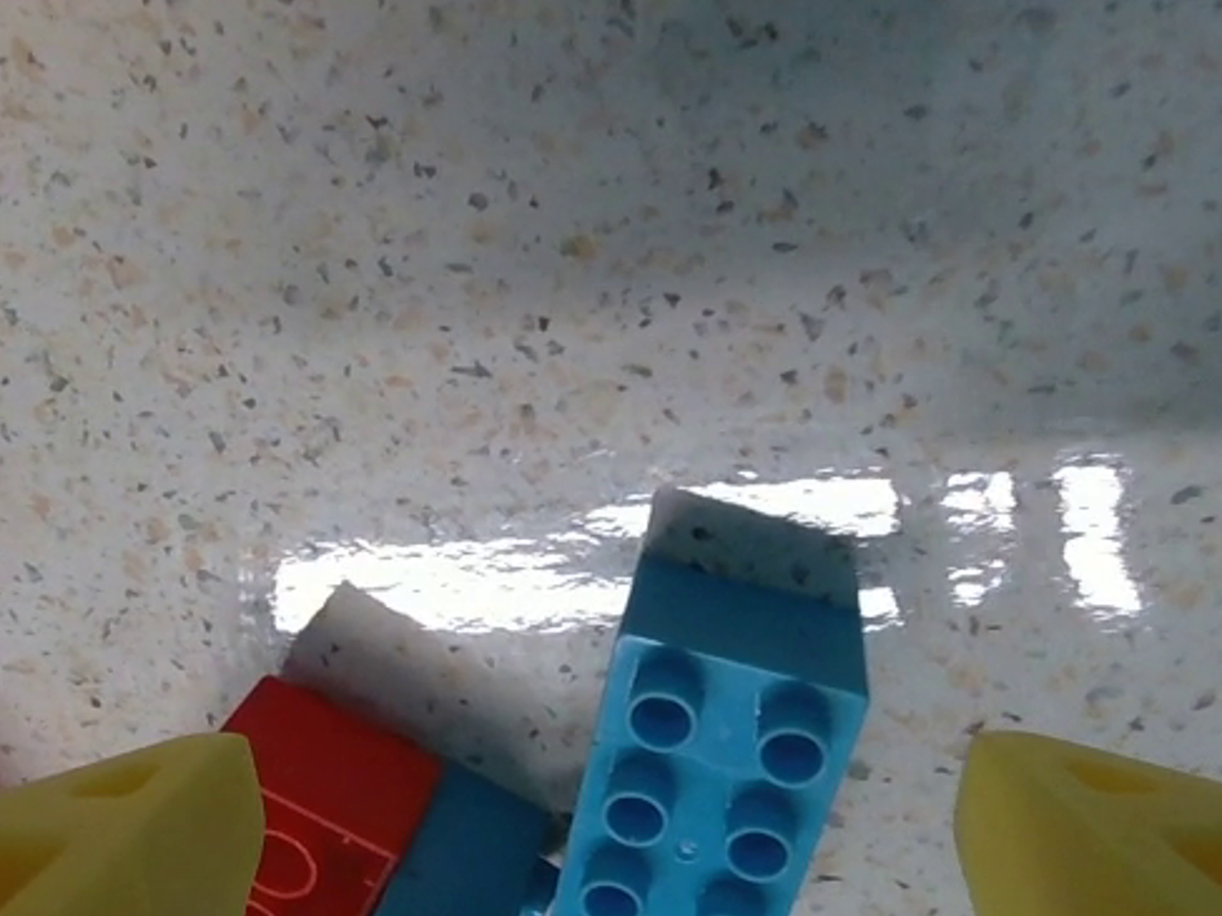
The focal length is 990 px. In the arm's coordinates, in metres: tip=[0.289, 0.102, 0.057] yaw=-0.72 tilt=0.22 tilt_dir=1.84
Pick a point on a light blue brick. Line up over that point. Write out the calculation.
Light blue brick: at (713, 796)
Spot straight below the gripper: (652, 606)
Offset right in the picture ≈ 0.008 m
Offset up in the picture ≈ -0.026 m
Picture right, in the arm's axes = (cos(yaw), sin(yaw)) = (cos(-0.72), sin(-0.72)) = (0.752, -0.659)
Picture up, in the arm's axes = (-sin(yaw), cos(yaw)) = (0.659, 0.752)
Move = offset right * picture right + offset up * picture up = 0.008 * (0.752, -0.659) + (-0.026) * (0.659, 0.752) = (-0.011, -0.025) m
Goal = tip + move = (0.289, 0.102) + (-0.011, -0.025) = (0.278, 0.077) m
Length of the move = sqrt((-0.011)^2 + (-0.025)^2) = 0.027 m
Lined up already (within 0.02 m)? 0.027 >= 0.02, so no
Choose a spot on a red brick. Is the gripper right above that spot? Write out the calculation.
Red brick: at (324, 811)
Spot straight below the gripper: (652, 606)
Offset right in the picture ≈ -0.045 m
Offset up in the picture ≈ -0.035 m
Picture right, in the arm's axes = (cos(yaw), sin(yaw)) = (cos(-0.72), sin(-0.72)) = (0.752, -0.659)
Picture up, in the arm's axes = (-sin(yaw), cos(yaw)) = (0.659, 0.752)
Move = offset right * picture right + offset up * picture up = -0.045 * (0.752, -0.659) + (-0.035) * (0.659, 0.752) = (-0.057, 0.003) m
Goal = tip + move = (0.289, 0.102) + (-0.057, 0.003) = (0.232, 0.105) m
Length of the move = sqrt((-0.057)^2 + 0.003^2) = 0.057 m
Lined up (within 0.02 m)? 0.057 >= 0.02, so no
